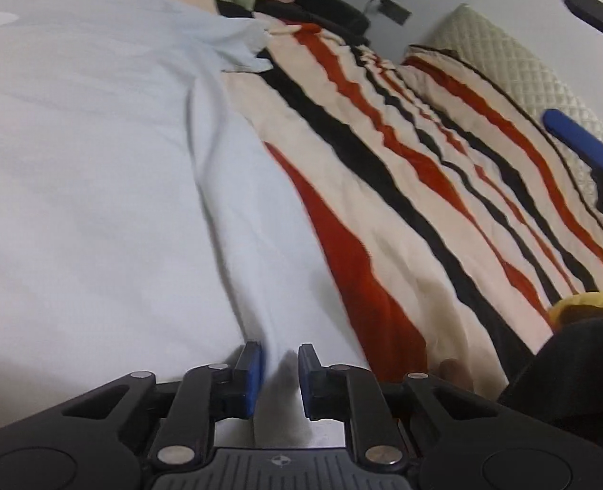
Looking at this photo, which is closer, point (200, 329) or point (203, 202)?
point (200, 329)

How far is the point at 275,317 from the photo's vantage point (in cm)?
16.6

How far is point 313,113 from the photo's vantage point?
45.0cm

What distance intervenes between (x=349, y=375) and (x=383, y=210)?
0.858ft

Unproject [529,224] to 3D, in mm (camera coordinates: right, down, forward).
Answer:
(591, -62, 781)

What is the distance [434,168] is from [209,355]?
21.43 inches

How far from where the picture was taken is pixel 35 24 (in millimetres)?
215

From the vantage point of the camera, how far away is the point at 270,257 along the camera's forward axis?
0.189 meters

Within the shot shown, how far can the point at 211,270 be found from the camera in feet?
0.550

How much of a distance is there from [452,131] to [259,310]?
1030mm

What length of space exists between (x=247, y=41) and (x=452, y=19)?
4.068ft

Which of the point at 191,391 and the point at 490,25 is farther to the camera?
the point at 490,25

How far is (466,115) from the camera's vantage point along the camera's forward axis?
1072mm

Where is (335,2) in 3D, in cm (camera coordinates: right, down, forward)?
(19.0, -125.9, 151.7)

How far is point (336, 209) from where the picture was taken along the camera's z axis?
29.0cm

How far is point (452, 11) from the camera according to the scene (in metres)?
1.262

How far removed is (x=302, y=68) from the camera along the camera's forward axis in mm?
566

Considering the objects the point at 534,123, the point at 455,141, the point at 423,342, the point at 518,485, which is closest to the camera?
the point at 518,485

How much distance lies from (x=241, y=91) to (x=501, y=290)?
1.339 feet

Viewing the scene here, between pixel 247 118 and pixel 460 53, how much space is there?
4.327 feet

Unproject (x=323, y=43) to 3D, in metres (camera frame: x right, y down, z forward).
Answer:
(0.054, -0.451, 0.701)

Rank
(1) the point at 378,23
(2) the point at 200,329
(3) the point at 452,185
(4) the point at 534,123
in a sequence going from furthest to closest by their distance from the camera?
(1) the point at 378,23
(4) the point at 534,123
(3) the point at 452,185
(2) the point at 200,329

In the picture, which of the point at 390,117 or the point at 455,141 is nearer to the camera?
the point at 390,117
